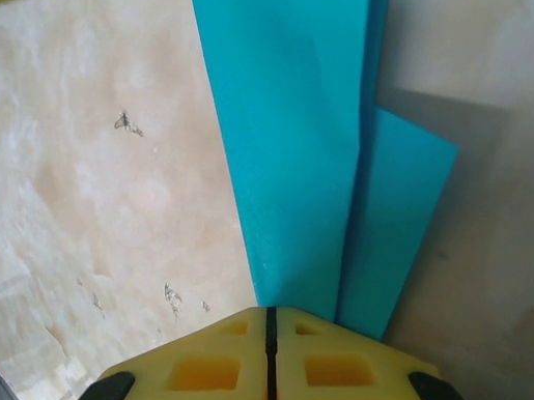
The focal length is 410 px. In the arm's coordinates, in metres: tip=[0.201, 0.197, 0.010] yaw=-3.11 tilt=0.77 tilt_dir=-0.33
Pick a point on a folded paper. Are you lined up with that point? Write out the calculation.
Folded paper: at (292, 130)
Going straight down, the gripper lands at: (283, 323)
Gap right in the picture ≈ 0.006 m
Gap up in the picture ≈ 0.046 m
Picture right, in the arm's axes = (cos(yaw), sin(yaw)) = (cos(-3.11), sin(-3.11)) = (-1.000, -0.032)
Picture up, in the arm's axes = (-sin(yaw), cos(yaw)) = (0.032, -1.000)
Move = gap right × picture right + gap up × picture up = 0.006 × (-1.000, -0.032) + 0.046 × (0.032, -1.000) = (-0.005, -0.046) m
Target = tip + move = (0.201, 0.197) + (-0.005, -0.046) = (0.196, 0.151) m
Length of the move = √((-0.005)² + (-0.046)²) = 0.046 m
Lined up (within 0.02 m)? 0.046 ≥ 0.02, so no
